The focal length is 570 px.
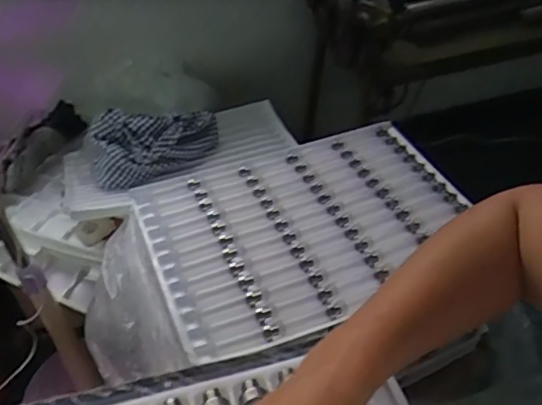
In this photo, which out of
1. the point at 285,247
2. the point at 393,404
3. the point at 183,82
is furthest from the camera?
the point at 183,82

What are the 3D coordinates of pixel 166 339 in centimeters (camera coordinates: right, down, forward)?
(-13.0, 17.1, 70.7)

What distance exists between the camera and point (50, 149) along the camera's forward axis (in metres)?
1.205

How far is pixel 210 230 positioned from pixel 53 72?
1.803ft

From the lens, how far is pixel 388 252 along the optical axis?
30.23 inches

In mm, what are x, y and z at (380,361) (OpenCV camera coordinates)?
(58, 84, 301)

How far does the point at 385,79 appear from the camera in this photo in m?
1.022

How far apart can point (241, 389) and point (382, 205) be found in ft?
1.636

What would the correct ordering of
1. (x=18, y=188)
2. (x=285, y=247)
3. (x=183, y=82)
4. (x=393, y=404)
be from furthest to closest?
(x=183, y=82), (x=18, y=188), (x=285, y=247), (x=393, y=404)

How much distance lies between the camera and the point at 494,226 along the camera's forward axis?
1.219 feet

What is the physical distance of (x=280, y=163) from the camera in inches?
36.55

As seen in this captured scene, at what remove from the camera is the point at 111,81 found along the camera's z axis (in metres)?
1.213

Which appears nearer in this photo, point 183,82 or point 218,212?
point 218,212

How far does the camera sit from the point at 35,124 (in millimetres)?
1173

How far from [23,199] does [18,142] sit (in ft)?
0.390

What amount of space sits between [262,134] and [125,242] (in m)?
0.470

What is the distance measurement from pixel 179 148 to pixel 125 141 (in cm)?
11.2

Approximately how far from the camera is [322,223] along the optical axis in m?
0.812

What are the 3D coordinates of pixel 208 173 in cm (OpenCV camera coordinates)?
(-9.9, -4.6, 90.8)

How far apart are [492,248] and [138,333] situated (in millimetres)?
502

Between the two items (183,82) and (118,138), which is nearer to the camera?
(118,138)

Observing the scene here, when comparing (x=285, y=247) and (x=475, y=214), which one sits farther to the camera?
(x=285, y=247)

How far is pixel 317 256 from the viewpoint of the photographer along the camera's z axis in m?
0.768
